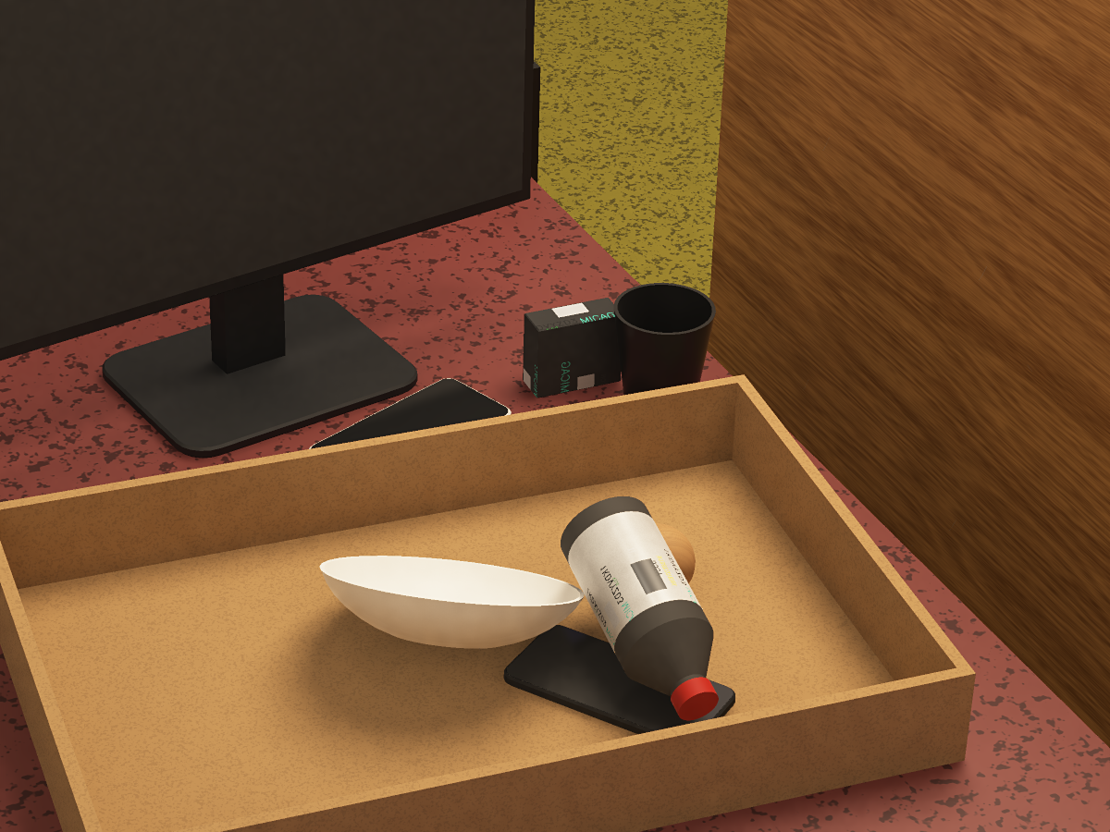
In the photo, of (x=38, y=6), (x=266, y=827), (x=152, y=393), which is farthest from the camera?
(x=152, y=393)

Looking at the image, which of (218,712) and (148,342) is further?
(148,342)

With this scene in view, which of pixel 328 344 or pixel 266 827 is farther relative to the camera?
pixel 328 344

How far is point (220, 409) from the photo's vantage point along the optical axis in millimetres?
2368

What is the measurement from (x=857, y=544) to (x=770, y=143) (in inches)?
27.75

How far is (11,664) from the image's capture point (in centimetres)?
207.0

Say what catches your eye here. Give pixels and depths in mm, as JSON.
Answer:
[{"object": "cup", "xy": [662, 336], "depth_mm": 2330}, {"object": "bottle", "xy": [643, 602], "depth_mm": 2039}]

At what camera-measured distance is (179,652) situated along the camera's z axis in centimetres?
210.9

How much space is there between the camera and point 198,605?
2.157 meters

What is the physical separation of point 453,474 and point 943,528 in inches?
21.76

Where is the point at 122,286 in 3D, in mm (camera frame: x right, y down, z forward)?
(-335, -101, 2297)

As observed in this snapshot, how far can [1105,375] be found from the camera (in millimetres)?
2325

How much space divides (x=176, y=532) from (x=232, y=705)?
0.183 meters

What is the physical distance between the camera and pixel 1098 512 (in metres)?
2.377

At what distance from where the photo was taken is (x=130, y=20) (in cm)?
218.8

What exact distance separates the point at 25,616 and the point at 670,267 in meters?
2.274

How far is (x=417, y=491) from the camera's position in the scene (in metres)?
2.247

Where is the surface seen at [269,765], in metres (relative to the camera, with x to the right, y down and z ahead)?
(-0.193, 0.237, 2.005)
